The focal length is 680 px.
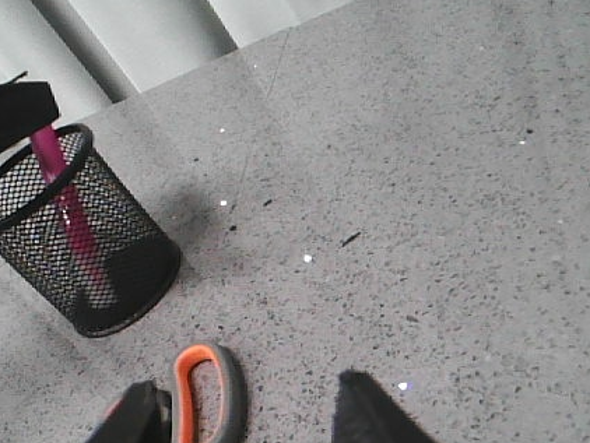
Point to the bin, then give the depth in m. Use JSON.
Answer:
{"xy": [78, 249], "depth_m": 0.379}

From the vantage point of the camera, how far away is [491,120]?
373mm

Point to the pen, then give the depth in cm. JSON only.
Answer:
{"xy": [69, 214], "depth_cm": 36.7}

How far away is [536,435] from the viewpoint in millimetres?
233

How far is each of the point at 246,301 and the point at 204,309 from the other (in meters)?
0.028

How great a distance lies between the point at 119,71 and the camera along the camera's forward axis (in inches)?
27.02

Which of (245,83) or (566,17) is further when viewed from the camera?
(245,83)

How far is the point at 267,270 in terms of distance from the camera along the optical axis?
0.371 m

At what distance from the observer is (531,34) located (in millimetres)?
414

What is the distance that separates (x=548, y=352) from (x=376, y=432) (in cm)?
18.2

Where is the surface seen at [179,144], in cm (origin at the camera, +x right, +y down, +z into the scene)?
(-9.3, -6.2, 54.6)

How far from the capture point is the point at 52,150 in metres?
0.369

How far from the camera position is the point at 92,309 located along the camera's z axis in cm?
39.8

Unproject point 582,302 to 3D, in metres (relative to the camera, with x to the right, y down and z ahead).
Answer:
(0.107, 0.030, 0.264)

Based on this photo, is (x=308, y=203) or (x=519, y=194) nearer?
(x=519, y=194)

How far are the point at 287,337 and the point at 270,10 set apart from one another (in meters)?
0.371

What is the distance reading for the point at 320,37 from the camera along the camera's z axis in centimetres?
56.1

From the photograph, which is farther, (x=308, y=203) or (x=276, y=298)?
(x=308, y=203)

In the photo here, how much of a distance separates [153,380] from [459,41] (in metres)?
0.284
